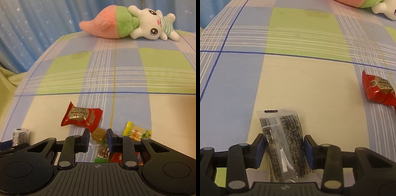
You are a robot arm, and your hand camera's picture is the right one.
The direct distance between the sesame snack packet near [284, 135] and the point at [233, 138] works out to 6.4 cm.
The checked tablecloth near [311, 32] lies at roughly 29.9 cm from the camera.
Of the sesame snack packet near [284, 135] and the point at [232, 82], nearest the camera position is the sesame snack packet near [284, 135].
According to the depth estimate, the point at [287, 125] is 15.5 cm from the camera.
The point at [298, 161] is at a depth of 14.0 cm.
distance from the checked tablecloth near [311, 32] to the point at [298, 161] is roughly 24.5 cm
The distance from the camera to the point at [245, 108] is 19.3 cm.
